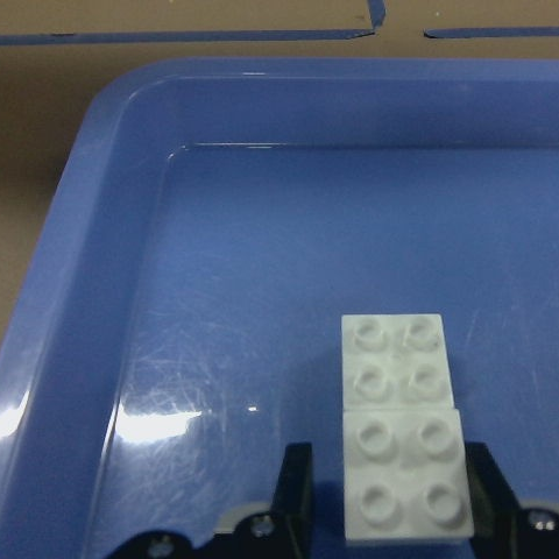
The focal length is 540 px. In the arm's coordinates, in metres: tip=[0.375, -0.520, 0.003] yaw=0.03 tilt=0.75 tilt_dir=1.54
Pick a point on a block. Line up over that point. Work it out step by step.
Block: at (394, 354)
Going straight down, the gripper lands at: (386, 478)
Offset right in the image ~ 0.002 m
Offset up in the image ~ 0.031 m
Image right, in the arm's axes = (cos(yaw), sin(yaw)) = (cos(0.03), sin(0.03)) = (1.000, 0.030)
Image up, in the arm's axes = (-sin(yaw), cos(yaw)) = (-0.030, 1.000)
Move = offset right * image right + offset up * image up = 0.002 * (1.000, 0.030) + 0.031 * (-0.030, 1.000) = (0.001, 0.031) m
Target = tip + move = (0.375, -0.520) + (0.001, 0.031) = (0.376, -0.489) m
Length of the move = sqrt(0.001**2 + 0.031**2) = 0.031 m
Already lined up (within 0.02 m)? 0.031 >= 0.02, so no
